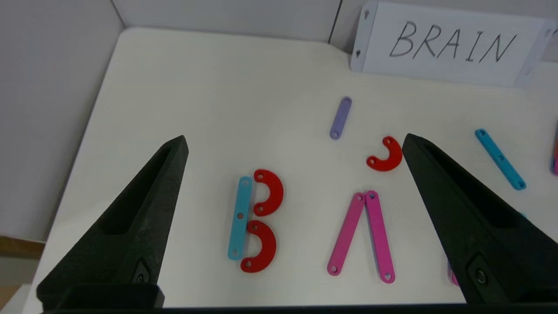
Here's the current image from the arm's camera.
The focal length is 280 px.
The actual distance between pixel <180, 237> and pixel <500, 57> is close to 0.64 m.
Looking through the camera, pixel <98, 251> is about 0.07 m away.
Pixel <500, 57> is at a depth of 0.52 m.
